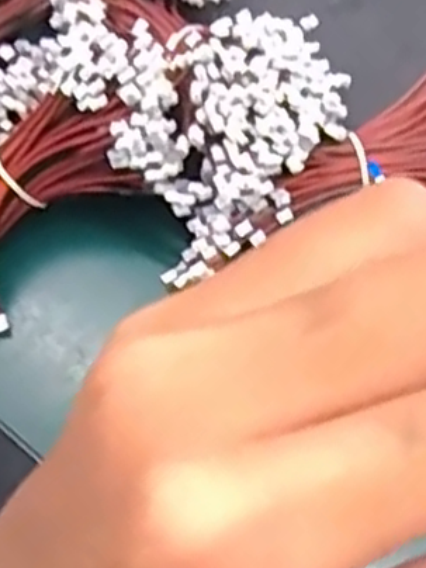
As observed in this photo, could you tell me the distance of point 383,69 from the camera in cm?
50.7

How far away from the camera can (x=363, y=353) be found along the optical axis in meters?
0.109

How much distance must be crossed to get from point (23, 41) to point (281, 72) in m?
0.144

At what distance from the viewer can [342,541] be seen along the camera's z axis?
0.100m

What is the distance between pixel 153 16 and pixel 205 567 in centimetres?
40.3

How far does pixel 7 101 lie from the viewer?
0.443m

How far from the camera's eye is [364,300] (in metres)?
0.114

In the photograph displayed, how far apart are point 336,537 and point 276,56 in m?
0.330

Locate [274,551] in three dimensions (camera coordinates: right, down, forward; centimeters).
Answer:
(0.7, 2.9, 9.6)

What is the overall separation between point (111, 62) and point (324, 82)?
0.099 m

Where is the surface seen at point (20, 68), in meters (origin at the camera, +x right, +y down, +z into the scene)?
(-0.096, -0.109, 0.450)

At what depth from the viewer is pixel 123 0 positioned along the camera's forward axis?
45.5 cm

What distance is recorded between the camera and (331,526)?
9.8cm

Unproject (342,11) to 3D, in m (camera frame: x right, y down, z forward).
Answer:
(0.078, -0.164, 0.520)

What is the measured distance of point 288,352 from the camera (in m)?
0.109

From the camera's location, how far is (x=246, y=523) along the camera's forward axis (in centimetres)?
9.4
